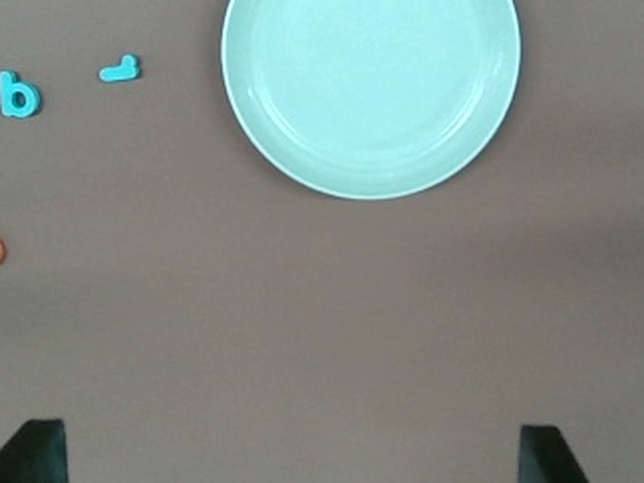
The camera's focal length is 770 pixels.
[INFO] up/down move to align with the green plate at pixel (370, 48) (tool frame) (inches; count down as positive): -3.7
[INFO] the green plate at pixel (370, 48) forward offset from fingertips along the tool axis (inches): 15.0
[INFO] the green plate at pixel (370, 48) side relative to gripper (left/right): right
